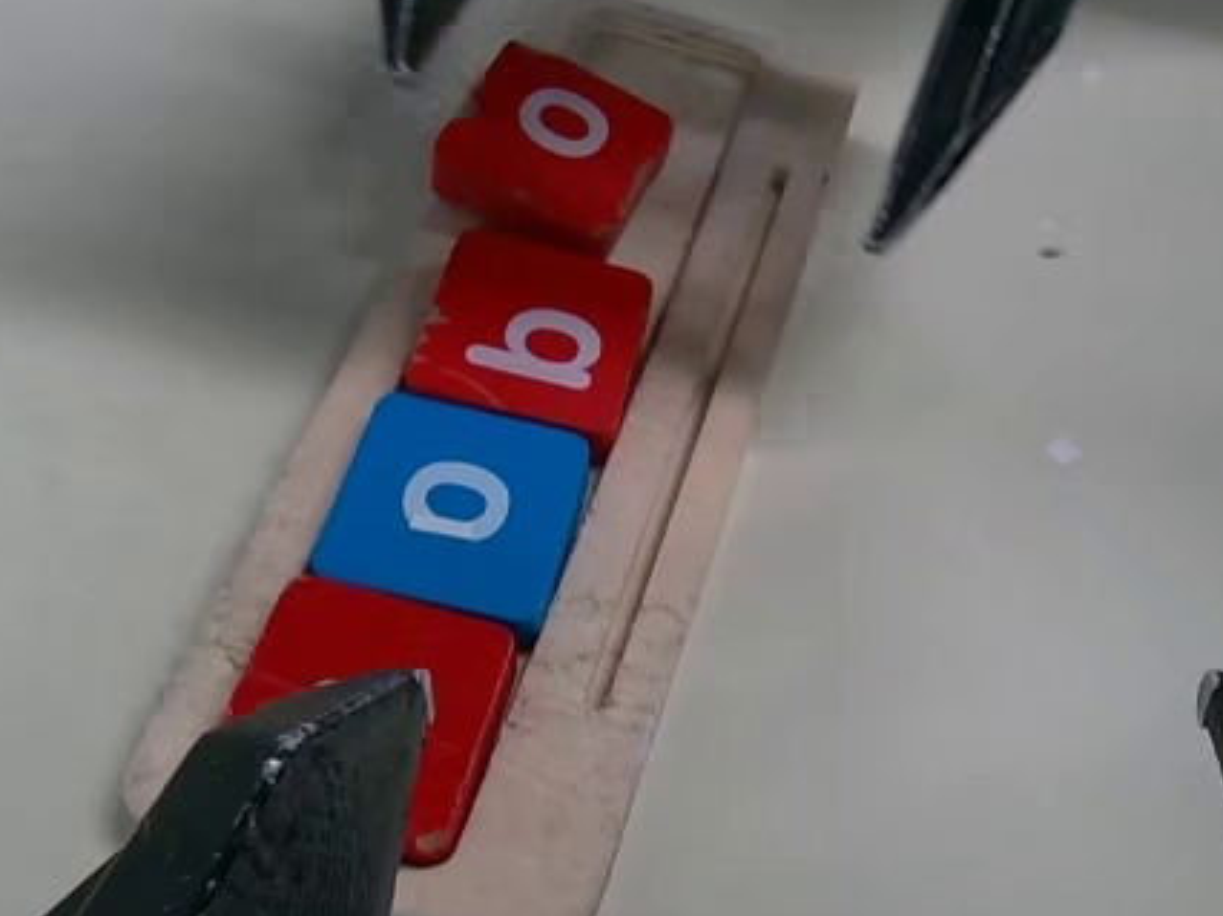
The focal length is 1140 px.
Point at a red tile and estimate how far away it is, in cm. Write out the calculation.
Pixel: (532, 334)
Endpoints: (438, 298), (636, 374)
Apparent span = sqrt((636 - 438)^2 + (374 - 298)^2) = 212 px
Actual span: about 3.1 cm
Depth = focal length * actual span / apparent span = 1140 * 3.1 / 212 = 16.7 cm
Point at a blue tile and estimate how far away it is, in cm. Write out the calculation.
Pixel: (457, 509)
Endpoints: (347, 471), (570, 545)
Apparent span = sqrt((570 - 347)^2 + (545 - 471)^2) = 235 px
Actual span: about 3.2 cm
Depth = focal length * actual span / apparent span = 1140 * 3.2 / 235 = 15.5 cm
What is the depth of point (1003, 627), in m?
0.17
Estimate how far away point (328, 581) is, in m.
0.15
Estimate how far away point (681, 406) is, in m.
0.17
